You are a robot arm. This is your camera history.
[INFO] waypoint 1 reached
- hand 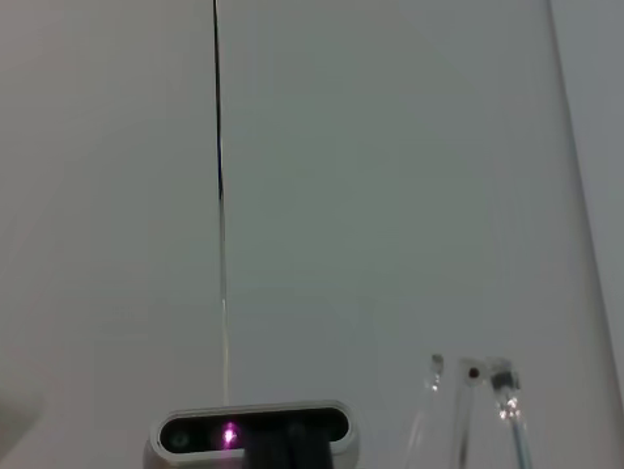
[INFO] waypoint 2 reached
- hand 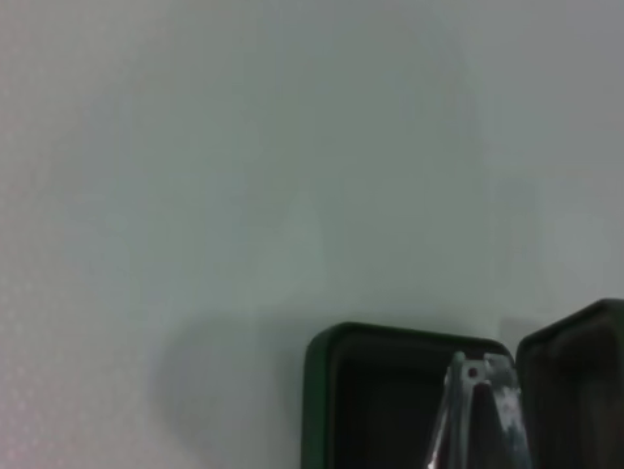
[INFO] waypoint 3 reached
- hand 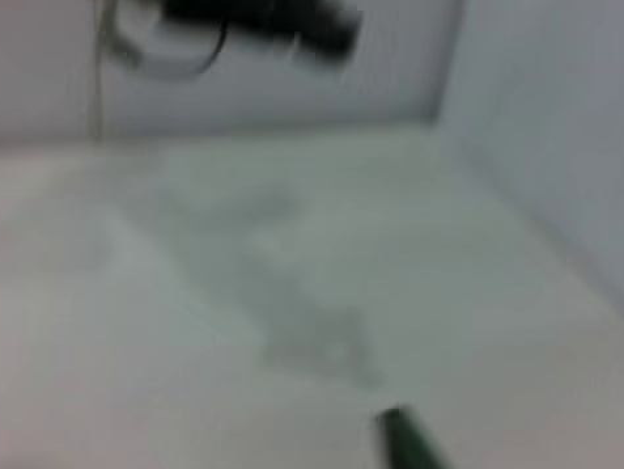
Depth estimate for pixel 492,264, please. 70.3 cm
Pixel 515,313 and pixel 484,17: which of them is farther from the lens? pixel 484,17
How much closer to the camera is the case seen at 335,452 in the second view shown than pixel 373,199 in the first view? 52.2 cm
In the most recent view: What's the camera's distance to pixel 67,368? 54.5 cm
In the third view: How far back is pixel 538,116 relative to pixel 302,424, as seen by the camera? 20.1 cm
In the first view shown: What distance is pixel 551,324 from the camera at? 73.9 cm
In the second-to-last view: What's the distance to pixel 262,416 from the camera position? 22.3 cm
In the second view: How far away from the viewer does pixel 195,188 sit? 23.6 cm
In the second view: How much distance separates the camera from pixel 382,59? 27.9 cm
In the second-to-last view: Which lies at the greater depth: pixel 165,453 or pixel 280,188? pixel 280,188
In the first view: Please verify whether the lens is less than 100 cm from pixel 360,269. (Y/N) Y
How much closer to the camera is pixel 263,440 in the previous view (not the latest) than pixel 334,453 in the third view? 28.3 cm
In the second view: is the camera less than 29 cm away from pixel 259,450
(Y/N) Y
